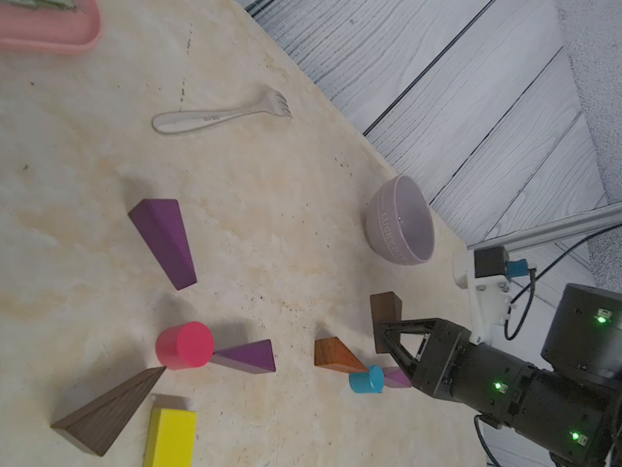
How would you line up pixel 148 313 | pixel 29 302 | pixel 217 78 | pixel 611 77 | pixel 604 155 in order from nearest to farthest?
pixel 29 302 → pixel 148 313 → pixel 217 78 → pixel 611 77 → pixel 604 155

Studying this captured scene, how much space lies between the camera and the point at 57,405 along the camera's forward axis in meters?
0.19

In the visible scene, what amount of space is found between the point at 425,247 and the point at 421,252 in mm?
13

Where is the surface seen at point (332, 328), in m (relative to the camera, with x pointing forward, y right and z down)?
(0.409, 0.024, 0.104)

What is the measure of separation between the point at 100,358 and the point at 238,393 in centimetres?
11.6

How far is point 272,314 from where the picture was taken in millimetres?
345

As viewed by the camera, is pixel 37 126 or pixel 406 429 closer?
pixel 37 126

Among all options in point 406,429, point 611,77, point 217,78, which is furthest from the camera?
point 611,77

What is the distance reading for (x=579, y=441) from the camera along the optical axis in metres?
0.26

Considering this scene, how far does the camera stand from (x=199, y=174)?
32.4 cm

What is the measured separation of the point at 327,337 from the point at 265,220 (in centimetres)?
13.7

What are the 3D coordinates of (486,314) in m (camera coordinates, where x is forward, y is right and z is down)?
(0.346, 0.161, 0.072)

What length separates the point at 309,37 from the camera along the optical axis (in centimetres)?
49.4

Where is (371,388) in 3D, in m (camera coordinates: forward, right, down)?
(0.385, 0.066, 0.159)

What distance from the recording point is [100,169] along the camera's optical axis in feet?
0.84

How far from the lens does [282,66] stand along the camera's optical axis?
0.47 metres

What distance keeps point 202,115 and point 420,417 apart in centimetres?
46.1

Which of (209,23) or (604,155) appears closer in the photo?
(209,23)

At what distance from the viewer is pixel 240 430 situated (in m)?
0.28

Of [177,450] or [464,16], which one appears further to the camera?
[464,16]

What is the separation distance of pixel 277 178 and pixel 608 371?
0.32 meters

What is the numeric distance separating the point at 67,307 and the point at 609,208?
0.94 m

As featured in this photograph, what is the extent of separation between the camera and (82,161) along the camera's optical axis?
246 millimetres
